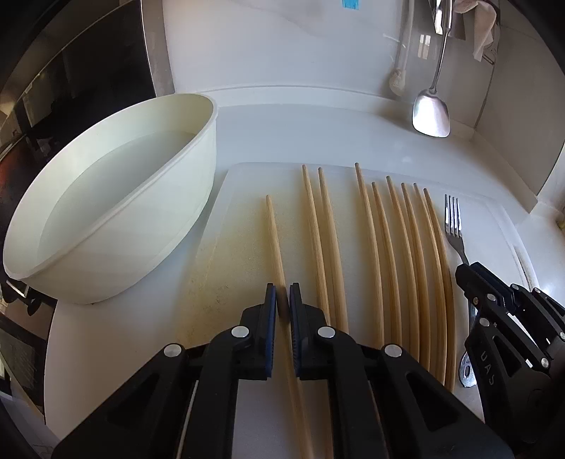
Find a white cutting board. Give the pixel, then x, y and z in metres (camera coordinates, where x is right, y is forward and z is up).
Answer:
(240, 198), at (-0.037, 0.185, 0.033)

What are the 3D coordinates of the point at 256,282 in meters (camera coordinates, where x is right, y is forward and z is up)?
(-0.017, 0.136, -0.030)

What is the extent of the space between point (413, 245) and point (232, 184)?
168 mm

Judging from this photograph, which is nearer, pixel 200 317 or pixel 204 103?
pixel 200 317

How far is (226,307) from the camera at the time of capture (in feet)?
0.413

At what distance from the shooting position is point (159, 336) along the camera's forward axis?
0.117 m

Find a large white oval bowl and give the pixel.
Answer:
[117,198]

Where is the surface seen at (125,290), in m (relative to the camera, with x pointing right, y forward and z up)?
(-0.125, 0.135, -0.043)

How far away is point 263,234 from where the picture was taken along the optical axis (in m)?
0.160

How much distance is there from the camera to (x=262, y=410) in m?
0.088

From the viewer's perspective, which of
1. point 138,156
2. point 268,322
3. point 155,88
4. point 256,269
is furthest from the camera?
point 155,88

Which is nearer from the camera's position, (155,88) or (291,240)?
(291,240)

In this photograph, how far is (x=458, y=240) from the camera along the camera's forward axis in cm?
15.2

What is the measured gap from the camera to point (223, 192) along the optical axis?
19.0 centimetres

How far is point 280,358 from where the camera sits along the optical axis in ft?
0.349

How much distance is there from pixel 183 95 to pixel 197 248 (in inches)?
7.96

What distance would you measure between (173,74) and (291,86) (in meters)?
0.250

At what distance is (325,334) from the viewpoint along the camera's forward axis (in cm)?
7.6
